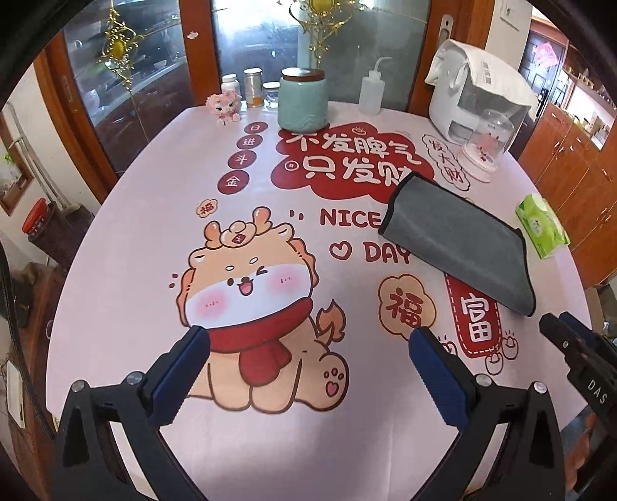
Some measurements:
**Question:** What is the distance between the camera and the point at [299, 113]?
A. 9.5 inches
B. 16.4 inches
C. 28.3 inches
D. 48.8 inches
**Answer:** B

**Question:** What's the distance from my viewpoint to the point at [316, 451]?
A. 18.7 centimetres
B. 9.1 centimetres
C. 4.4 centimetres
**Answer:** A

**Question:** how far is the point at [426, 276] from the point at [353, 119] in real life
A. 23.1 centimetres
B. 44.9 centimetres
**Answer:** B

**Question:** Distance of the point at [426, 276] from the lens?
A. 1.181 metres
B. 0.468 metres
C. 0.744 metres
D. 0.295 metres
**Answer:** D

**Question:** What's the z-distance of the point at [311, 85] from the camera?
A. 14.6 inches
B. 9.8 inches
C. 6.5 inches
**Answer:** A

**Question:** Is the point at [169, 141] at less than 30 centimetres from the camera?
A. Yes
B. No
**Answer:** B

